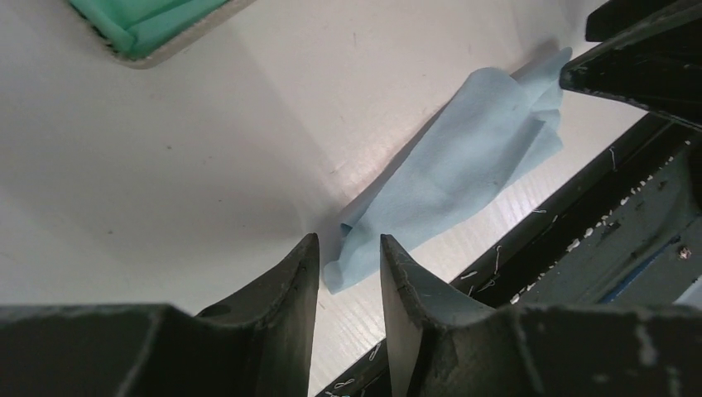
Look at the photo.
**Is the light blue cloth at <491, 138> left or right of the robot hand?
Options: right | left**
right

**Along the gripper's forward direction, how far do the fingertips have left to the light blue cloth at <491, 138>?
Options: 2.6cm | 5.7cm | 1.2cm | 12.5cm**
5.7cm

